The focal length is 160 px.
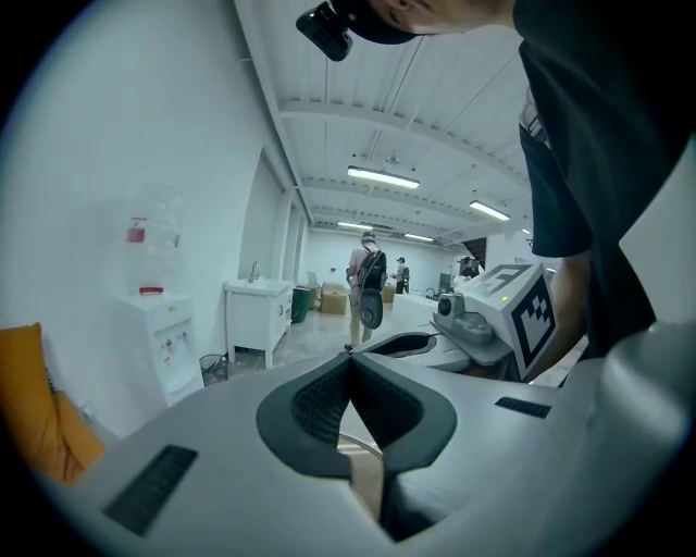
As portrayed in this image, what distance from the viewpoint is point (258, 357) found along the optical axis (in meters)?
1.658

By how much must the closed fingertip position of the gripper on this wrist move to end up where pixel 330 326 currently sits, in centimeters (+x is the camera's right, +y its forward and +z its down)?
(-40.5, 305.8, 91.9)

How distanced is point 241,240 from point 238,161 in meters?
0.990

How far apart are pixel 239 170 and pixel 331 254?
3.875m

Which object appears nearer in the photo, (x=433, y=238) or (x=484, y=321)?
(x=484, y=321)

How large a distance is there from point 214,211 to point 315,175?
2.721 meters

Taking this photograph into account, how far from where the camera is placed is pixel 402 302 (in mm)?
3866

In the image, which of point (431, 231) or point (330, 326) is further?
point (431, 231)

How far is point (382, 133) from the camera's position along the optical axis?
184.8 cm

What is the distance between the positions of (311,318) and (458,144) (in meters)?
4.089

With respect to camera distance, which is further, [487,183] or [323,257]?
[323,257]

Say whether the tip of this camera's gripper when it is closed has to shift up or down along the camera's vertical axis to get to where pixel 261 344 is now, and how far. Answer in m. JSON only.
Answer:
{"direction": "down", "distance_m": 0.644}

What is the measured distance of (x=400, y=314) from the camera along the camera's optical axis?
3.918 m

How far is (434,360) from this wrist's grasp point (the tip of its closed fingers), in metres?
0.058

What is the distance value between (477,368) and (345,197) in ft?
14.719

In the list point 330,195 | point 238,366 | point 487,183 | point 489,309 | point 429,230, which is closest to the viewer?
point 489,309

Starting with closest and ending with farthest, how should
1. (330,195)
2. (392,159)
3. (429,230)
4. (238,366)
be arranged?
(238,366) → (392,159) → (330,195) → (429,230)

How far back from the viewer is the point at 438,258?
17.290 feet

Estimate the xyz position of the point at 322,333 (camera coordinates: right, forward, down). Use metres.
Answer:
(-0.489, 2.801, 0.984)

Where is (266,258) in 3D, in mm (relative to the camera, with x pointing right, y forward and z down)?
(-1585, 2923, -378)

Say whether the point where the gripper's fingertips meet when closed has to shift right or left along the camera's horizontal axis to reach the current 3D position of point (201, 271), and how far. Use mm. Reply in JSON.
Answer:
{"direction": "left", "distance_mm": 1219}

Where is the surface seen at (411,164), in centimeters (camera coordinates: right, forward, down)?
(108.7, 245.8, -200.5)

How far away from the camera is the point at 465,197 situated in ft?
10.205

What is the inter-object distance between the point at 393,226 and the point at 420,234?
94.0 centimetres

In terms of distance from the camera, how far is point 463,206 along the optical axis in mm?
3557

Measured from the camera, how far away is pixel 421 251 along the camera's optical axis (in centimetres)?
523.5

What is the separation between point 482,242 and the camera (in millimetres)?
4620
